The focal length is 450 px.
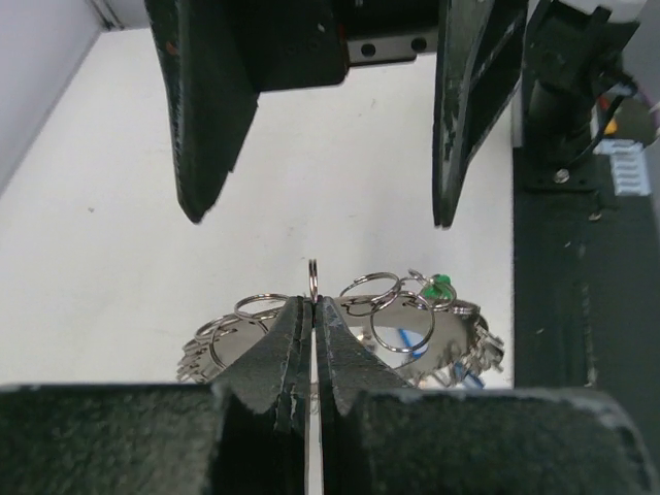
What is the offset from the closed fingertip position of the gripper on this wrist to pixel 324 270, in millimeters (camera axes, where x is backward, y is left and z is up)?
(-329, 2, -5)

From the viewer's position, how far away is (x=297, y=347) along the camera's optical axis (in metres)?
0.10

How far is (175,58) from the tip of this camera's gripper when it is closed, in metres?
0.10

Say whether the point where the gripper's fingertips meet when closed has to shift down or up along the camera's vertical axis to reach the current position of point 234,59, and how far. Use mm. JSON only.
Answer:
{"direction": "up", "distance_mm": 97}

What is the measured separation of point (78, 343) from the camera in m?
0.49

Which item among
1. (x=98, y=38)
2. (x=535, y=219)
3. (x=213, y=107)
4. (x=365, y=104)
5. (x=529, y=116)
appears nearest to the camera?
(x=213, y=107)

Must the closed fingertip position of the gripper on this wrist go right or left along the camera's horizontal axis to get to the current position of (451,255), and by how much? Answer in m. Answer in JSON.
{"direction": "right", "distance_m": 0.127}

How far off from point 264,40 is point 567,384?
0.36 meters

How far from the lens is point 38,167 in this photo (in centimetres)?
66.1

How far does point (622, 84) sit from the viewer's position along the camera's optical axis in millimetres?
441

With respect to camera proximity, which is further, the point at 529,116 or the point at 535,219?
the point at 529,116

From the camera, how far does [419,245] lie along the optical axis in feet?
1.54

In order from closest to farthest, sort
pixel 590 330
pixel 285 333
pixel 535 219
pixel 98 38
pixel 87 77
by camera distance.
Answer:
pixel 285 333, pixel 590 330, pixel 535 219, pixel 87 77, pixel 98 38

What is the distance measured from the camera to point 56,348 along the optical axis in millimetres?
497

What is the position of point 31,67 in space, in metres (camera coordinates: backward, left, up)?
(-0.693, 0.473, 0.285)

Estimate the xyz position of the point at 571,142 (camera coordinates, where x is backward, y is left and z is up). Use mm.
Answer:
(-486, -260, 113)

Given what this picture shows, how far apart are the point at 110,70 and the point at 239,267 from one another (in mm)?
481

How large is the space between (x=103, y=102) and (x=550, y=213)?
664 millimetres

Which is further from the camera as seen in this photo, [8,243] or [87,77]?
[87,77]

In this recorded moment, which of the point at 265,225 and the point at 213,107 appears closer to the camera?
the point at 213,107

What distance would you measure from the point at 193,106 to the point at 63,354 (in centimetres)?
44.7

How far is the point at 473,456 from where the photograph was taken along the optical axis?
0.03 m

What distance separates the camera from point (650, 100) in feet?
1.65

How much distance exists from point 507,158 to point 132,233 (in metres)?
0.46

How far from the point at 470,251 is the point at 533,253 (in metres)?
0.06

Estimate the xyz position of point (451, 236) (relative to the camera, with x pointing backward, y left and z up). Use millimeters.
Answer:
(-468, -125, 11)

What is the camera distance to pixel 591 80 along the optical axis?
415mm
